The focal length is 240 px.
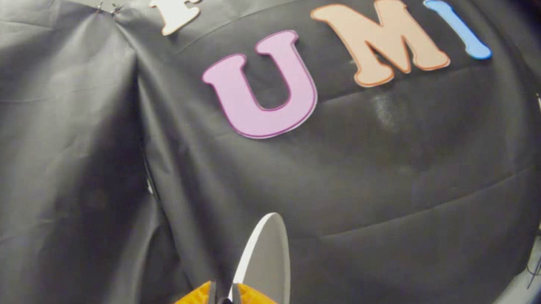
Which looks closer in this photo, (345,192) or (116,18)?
(345,192)

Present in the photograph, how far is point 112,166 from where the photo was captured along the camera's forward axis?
0.479m

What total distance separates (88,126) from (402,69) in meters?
0.805

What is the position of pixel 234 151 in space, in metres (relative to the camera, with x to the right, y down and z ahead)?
(-0.092, -0.003, 0.621)

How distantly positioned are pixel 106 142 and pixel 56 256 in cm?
34.0

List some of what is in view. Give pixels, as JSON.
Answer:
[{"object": "white toilet lid", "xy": [266, 259]}]

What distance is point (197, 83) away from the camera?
68.6 cm

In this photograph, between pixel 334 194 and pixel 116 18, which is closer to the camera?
pixel 334 194

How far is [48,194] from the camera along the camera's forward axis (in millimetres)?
291

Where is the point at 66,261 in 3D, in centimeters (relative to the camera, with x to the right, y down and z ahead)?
(-35.4, 21.7, 26.0)

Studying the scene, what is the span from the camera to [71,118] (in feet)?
1.397

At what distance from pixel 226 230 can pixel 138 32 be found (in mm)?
1003

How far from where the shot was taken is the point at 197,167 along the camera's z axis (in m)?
0.627

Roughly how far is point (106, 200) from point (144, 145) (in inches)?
10.10

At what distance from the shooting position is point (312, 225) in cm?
53.6

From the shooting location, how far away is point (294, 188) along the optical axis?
563mm

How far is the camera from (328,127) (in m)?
0.561

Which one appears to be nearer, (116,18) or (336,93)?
(336,93)
